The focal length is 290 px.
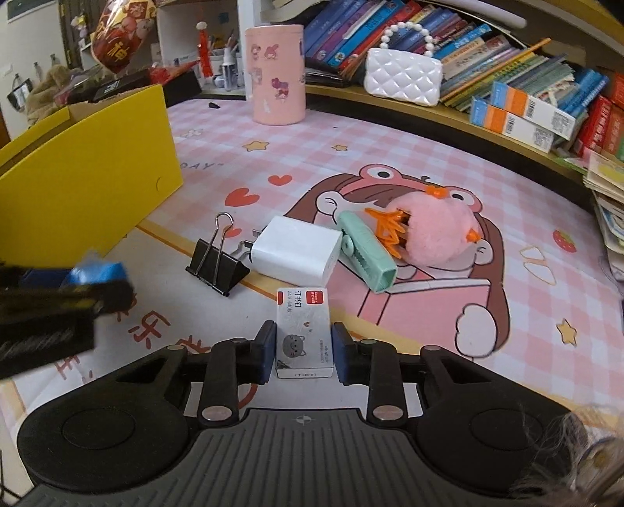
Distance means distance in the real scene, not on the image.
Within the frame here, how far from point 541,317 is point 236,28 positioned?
1.038m

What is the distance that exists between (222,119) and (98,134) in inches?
12.20

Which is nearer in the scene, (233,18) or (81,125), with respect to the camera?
(81,125)

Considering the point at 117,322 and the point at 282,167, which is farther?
the point at 282,167

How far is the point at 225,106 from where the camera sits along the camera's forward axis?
51.9 centimetres

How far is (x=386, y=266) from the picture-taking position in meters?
0.178

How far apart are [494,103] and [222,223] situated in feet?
1.380

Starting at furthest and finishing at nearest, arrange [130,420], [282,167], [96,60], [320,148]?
[96,60], [320,148], [282,167], [130,420]

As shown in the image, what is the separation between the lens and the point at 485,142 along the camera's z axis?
36.3cm

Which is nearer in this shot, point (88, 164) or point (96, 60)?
point (88, 164)

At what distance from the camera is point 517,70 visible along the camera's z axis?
0.293 meters

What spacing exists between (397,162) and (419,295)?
201 mm

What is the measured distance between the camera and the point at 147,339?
0.166 meters

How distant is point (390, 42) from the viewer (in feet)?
1.210

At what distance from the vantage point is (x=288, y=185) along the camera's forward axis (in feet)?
0.946

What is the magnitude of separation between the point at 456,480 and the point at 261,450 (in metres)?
0.037

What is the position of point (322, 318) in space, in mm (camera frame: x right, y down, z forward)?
(10, 29, 143)

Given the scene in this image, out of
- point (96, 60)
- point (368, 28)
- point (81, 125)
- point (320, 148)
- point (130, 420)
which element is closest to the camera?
point (130, 420)

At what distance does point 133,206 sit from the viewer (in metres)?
0.242

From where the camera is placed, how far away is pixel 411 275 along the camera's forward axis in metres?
0.203

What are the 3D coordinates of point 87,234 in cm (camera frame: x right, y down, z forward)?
(-18.2, -2.1, 19.7)

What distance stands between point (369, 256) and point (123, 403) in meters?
0.161

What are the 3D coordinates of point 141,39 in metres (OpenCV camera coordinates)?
(-0.486, -0.666, 0.586)
